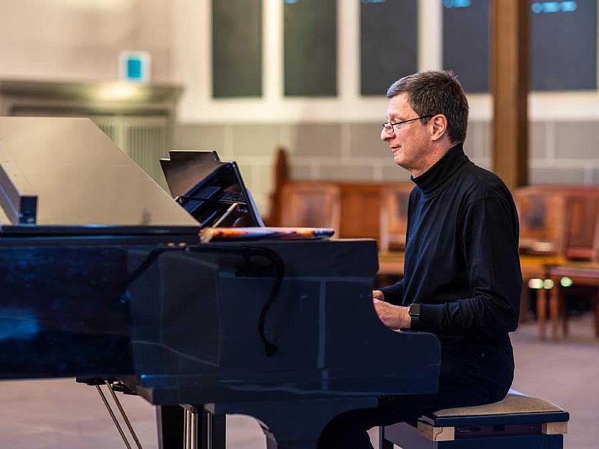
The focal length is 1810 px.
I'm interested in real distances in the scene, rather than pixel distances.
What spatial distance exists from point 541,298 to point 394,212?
1474 mm

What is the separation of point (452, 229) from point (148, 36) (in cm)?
1179

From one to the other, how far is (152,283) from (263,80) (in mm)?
12134

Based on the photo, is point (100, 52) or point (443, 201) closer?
point (443, 201)

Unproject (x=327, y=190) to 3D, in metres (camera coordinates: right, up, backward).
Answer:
(0.21, 0.26, -13.82)

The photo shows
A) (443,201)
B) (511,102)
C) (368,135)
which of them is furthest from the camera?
(368,135)

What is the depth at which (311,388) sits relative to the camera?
4.13 metres

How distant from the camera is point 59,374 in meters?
3.90

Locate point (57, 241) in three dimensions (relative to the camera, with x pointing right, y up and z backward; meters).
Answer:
(-0.52, -0.04, -3.94)

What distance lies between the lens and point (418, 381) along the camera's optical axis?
427 cm

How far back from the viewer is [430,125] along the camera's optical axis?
4.92 m

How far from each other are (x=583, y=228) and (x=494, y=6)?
182 centimetres

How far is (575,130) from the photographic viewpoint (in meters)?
14.2

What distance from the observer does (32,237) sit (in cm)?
394

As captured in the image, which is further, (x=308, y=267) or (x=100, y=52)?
(x=100, y=52)

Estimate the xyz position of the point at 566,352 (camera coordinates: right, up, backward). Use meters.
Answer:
(1.67, -0.80, -11.35)

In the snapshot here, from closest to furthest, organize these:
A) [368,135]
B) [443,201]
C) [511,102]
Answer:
[443,201], [511,102], [368,135]

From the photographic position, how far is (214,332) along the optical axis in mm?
4006

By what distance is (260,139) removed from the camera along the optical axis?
16.1 metres

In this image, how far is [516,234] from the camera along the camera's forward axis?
484 centimetres

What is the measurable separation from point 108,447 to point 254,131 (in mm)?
8818

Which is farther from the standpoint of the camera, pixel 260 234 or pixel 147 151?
pixel 147 151

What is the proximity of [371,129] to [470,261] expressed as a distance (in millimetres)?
10829
